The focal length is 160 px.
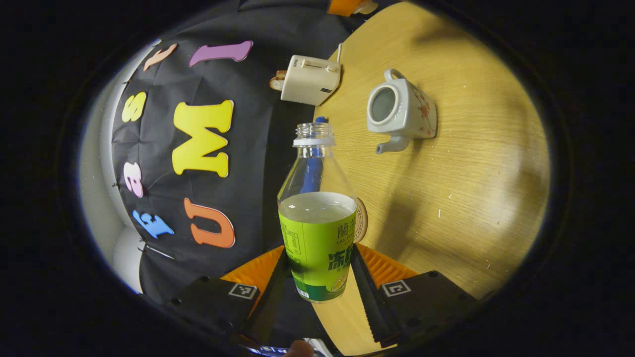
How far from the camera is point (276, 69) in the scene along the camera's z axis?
482 millimetres

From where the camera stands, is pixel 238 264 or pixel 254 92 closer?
pixel 254 92

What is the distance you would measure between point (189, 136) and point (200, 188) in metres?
0.26

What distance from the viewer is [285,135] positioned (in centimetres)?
60.1

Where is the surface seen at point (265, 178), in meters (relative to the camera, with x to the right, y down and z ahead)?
(-0.211, -0.014, 0.621)

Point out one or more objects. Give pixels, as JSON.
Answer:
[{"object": "water bottle", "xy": [317, 233]}]

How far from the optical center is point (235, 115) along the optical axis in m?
0.52

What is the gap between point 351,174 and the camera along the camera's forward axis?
0.982ft

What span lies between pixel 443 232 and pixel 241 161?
64.9 centimetres

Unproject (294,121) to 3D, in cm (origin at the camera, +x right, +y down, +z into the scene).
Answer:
(-9.4, -27.9, 59.7)

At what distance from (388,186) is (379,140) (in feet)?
0.28

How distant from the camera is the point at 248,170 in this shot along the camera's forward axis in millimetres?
594

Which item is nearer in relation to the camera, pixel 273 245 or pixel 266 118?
pixel 266 118

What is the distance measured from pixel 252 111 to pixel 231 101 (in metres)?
0.11

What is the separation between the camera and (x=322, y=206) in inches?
3.81

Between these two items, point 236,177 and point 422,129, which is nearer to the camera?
point 422,129

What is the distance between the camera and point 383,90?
123 mm

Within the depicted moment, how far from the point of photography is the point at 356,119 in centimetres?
29.0
